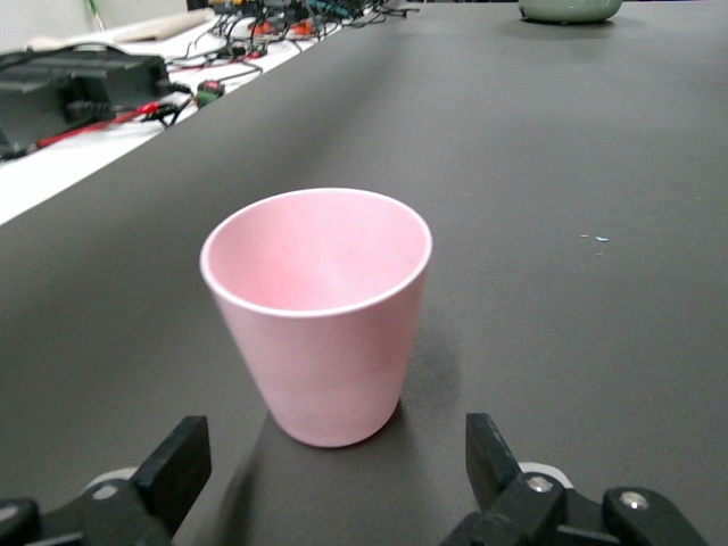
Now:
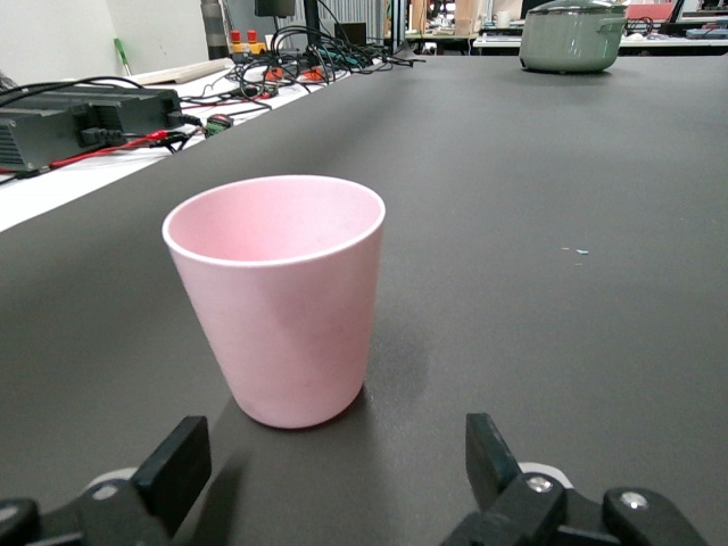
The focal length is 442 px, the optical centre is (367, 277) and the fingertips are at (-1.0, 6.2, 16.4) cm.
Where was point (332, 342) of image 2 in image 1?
[378, 374]
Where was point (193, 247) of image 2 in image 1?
[233, 283]
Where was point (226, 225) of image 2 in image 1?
[261, 249]
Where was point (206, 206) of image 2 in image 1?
[238, 230]
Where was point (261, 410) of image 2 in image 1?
[305, 433]
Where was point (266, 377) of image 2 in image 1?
[312, 407]
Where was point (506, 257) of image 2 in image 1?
[526, 247]
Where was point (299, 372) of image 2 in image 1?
[344, 402]
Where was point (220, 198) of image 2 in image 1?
[251, 219]
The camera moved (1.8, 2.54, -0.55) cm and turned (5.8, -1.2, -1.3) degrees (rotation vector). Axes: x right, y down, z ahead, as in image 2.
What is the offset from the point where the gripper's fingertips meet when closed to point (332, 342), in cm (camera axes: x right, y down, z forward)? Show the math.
In image 1: (378, 374)
Lens distortion: small
Corrected for the turn = (378, 374) rotated by (-5.8, 1.2, 1.3) degrees = (385, 423)
Shift in y = 423 - 342 = 81 px
Pixels from centre = 423 - 277 = 146 px
Depth = (focal length · move down - pixels from centre · move ahead) / shift = (442 · 2.54 - 146 · (-0.55)) / 81 = (1122.68 - (-80.3)) / 81 = 1202.98 / 81 = 14.9 cm
Right of the camera = (x - centre x) · depth / focal length = (332 - 367) · 14.9 / 442 = -1.2 cm
Down from the camera = (y - centre y) · depth / focal length = (342 - 277) · 14.9 / 442 = 2.2 cm
From the fingertips = (right, down, depth) - fingertips = (-1.2, 2.2, 14.9) - (-1.0, 6.2, 16.4) = (-0.2, -4.0, -1.5) cm
Between the fingers? no
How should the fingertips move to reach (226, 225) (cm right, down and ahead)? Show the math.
In image 1: (261, 249)
Lens distortion: small
Corrected for the turn = (261, 249) rotated by (-5.8, 1.2, 1.3) degrees = (271, 292)
Shift in y = 292 - 225 = 67 px
Pixels from centre = 292 - 277 = 15 px
Depth = (focal length · move down - pixels from centre · move ahead) / shift = (442 · 2.54 - 15 · (-0.55)) / 67 = (1122.68 - (-8.25)) / 67 = 1130.93 / 67 = 16.9 cm
Right of the camera = (x - centre x) · depth / focal length = (226 - 367) · 16.9 / 442 = -5.4 cm
Down from the camera = (y - centre y) · depth / focal length = (225 - 277) · 16.9 / 442 = -2.0 cm
From the fingertips = (right, down, depth) - fingertips = (-5.4, -2.0, 16.9) - (-1.0, 6.2, 16.4) = (-4.4, -8.2, 0.5) cm
Between the fingers? no
